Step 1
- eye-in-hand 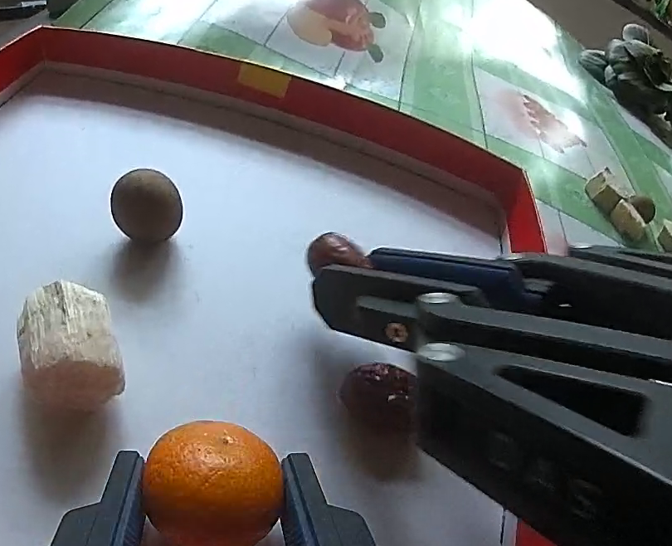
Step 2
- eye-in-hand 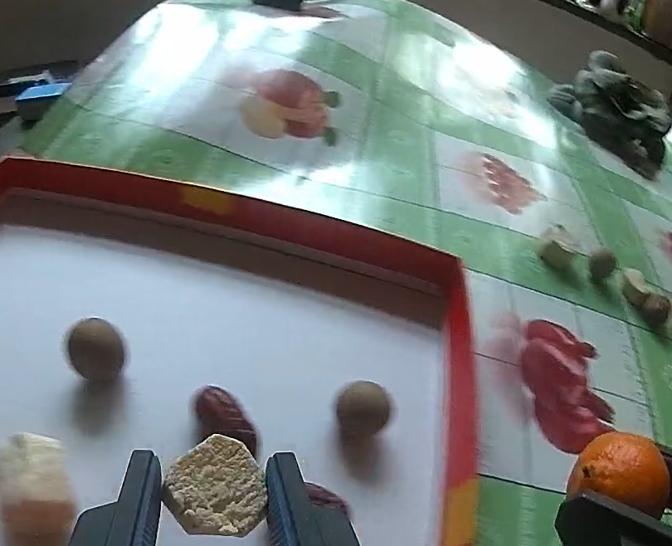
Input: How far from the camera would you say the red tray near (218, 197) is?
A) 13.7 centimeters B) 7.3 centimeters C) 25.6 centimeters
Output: C) 25.6 centimeters
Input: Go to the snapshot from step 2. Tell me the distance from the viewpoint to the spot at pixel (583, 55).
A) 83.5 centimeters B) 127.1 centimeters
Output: B) 127.1 centimeters
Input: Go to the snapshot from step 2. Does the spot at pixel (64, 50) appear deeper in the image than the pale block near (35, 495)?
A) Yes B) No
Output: A) Yes
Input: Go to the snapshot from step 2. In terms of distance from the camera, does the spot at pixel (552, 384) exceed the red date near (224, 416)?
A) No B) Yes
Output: B) Yes
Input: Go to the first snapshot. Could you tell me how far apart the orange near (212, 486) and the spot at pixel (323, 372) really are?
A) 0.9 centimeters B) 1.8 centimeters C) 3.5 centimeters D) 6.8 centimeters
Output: D) 6.8 centimeters
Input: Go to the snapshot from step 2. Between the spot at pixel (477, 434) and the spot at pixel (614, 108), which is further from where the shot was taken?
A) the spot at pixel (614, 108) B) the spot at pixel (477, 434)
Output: A) the spot at pixel (614, 108)
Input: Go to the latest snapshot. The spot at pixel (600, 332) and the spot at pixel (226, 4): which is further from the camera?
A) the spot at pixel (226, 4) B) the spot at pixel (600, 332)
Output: A) the spot at pixel (226, 4)
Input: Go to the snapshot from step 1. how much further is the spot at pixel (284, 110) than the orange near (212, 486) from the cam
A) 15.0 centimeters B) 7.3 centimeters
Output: A) 15.0 centimeters
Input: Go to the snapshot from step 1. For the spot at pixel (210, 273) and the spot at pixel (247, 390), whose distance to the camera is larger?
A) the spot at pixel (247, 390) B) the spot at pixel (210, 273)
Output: B) the spot at pixel (210, 273)
